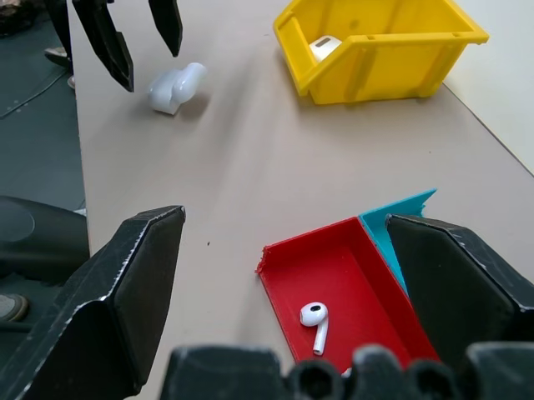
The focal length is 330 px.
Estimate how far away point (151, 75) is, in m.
0.352
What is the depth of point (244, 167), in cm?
29.6
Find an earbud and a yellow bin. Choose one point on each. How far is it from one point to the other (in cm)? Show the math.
Earbud: pixel (314, 312), depth ~ 21.7 cm
Yellow bin: pixel (401, 46), depth ~ 29.3 cm
Difference in the image plane ~ 23.1 cm
Depth difference = 29.3 - 21.7 = 7.6 cm
Distance = sqrt(difference in the image plane**2 + depth difference**2) = sqrt(23.1**2 + 7.6**2) = 24.3 cm
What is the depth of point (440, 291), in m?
0.076
